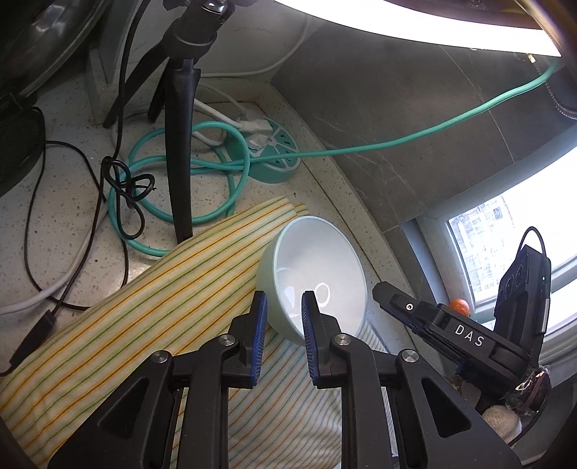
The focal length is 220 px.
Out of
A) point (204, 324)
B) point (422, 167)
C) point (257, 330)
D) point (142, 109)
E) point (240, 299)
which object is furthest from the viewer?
point (422, 167)

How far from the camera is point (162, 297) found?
0.139 metres

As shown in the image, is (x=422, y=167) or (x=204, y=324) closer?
(x=204, y=324)

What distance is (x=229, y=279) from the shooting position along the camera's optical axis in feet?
0.590

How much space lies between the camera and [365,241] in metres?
0.385

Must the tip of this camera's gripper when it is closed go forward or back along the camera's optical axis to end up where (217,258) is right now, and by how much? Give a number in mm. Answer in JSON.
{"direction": "forward", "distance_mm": 48}

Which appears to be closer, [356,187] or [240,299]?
[240,299]

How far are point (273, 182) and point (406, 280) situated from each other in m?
0.307

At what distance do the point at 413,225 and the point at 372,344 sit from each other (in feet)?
0.854

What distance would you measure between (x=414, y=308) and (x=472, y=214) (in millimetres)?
408

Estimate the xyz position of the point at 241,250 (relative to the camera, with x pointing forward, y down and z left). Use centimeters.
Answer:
(19.6, 1.0, 3.8)

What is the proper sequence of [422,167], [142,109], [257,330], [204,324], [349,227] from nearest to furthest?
1. [257,330]
2. [204,324]
3. [142,109]
4. [422,167]
5. [349,227]

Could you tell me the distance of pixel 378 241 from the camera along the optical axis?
1.219 ft

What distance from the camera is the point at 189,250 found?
0.164m

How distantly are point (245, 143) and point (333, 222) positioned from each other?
221mm

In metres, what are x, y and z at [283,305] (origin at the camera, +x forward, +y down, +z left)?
(0.132, 0.040, 0.000)

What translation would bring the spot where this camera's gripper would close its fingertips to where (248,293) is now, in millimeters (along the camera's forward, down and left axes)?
(57, 11, 31)

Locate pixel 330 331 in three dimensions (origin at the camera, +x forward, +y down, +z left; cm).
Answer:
(8.6, 3.8, -1.9)

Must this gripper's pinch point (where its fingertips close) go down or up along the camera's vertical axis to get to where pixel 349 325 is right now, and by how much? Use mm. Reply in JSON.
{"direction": "down", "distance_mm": 40}

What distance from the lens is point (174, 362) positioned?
0.204 ft

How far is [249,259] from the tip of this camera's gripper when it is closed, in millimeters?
77

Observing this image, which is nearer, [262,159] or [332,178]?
[262,159]

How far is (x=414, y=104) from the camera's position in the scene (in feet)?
0.791

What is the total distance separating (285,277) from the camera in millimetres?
181

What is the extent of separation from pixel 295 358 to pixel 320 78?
15.86 inches

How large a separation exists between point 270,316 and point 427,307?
11.2cm

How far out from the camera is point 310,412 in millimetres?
172
